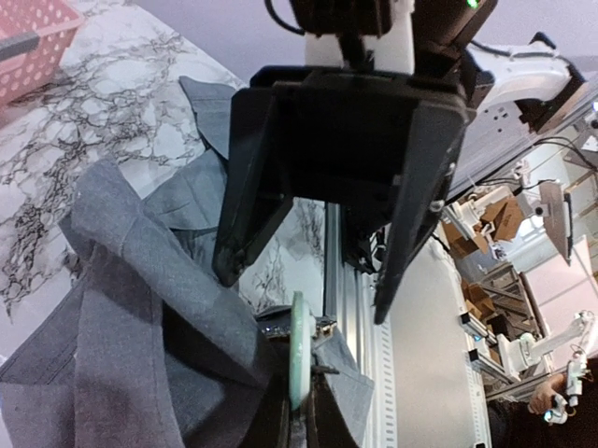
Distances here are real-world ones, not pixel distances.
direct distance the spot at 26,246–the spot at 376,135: 23.8 cm.
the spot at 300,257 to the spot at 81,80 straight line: 33.5 cm.
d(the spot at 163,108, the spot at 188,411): 33.0 cm.
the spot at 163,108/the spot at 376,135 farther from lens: The spot at 163,108.
